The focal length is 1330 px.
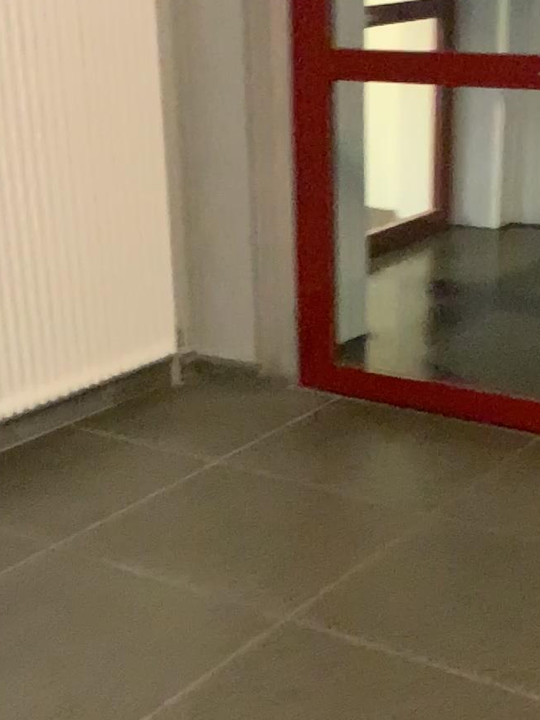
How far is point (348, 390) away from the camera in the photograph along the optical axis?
432 cm

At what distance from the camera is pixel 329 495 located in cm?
363

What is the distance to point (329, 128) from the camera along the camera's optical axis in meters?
4.35

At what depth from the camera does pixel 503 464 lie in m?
3.81

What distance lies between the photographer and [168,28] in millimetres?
4263

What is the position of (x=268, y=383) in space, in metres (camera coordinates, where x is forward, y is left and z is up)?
(4.52, 0.01, -0.08)

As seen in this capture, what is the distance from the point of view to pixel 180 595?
309 centimetres

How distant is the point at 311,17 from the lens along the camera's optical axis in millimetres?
4137

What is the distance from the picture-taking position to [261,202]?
14.6ft

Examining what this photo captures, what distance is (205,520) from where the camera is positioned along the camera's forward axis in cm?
350

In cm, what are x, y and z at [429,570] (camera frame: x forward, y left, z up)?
(317, -39, -51)
